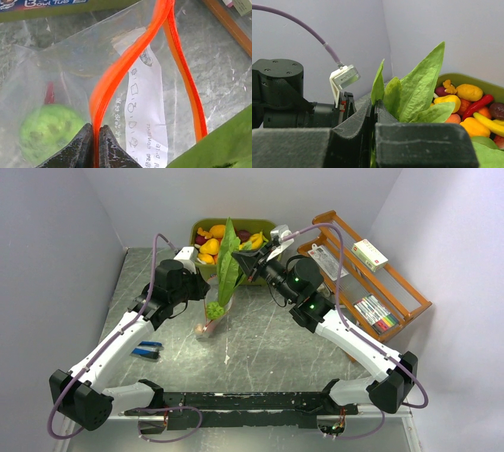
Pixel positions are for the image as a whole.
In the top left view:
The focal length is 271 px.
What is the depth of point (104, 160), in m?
0.092
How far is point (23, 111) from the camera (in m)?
0.376
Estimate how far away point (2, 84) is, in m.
0.376
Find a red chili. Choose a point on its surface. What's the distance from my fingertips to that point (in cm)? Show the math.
Where the fingertips would meet: at (96, 128), depth ≈ 14.9 cm
Red chili: at (49, 93), depth ≈ 38.3 cm
Forward = object depth − fingertip depth = 38.3 − 14.9 = 23.4 cm
Right of the fingertips ≈ -7.7 cm
Down from the fingertips ≈ -2.2 cm
Straight-line distance = √(forward² + right² + down²) = √(23.4² + (-7.7)² + (-2.2)²) = 24.7 cm
